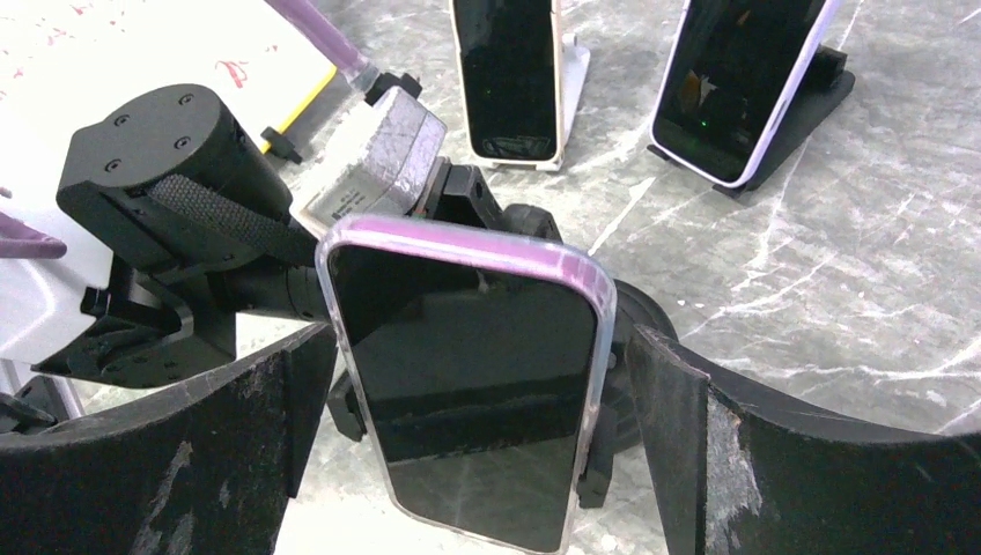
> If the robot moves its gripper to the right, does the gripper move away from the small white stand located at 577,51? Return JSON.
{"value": false}
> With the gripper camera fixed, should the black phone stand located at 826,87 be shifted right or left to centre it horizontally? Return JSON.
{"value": "left"}
